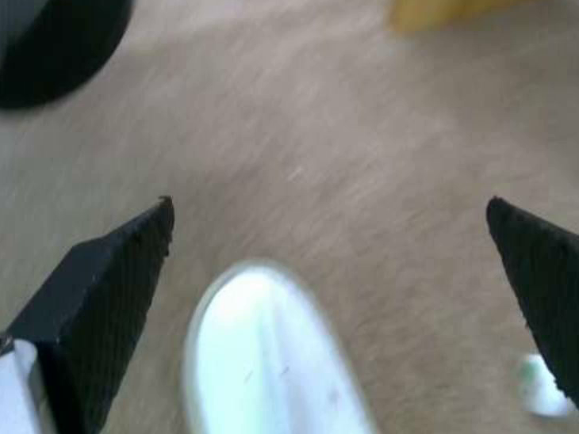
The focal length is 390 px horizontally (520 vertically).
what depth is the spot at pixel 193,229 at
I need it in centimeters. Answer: 31.2
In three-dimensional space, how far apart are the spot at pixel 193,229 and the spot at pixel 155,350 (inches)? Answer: 3.1
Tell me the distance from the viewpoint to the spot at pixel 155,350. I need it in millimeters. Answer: 261
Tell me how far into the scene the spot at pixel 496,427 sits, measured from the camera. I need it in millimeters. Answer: 255
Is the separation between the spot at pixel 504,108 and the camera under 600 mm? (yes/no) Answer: Yes.
